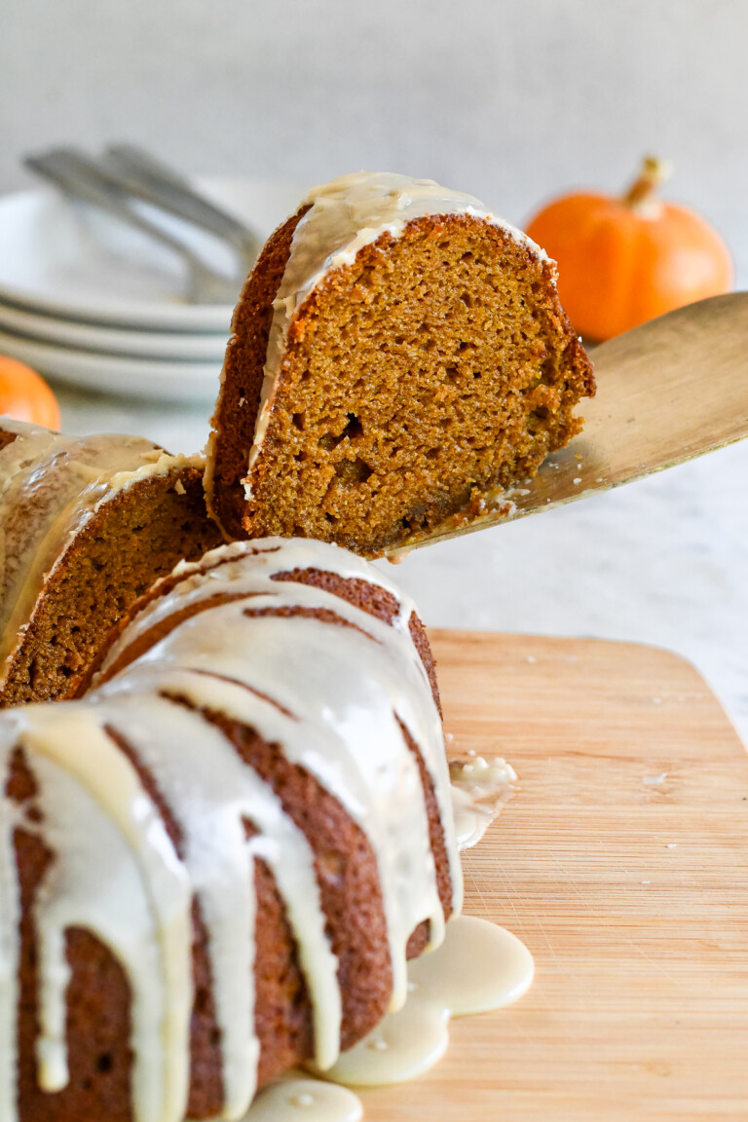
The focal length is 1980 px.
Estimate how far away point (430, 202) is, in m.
0.508
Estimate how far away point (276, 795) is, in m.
0.420
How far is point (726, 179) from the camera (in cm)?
105.9
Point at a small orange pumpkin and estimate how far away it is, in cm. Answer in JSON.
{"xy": [628, 256], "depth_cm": 88.1}
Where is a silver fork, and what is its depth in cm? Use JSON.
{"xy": [120, 206], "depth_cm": 86.0}
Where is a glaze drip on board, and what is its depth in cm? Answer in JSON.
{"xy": [437, 998], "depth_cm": 46.3}
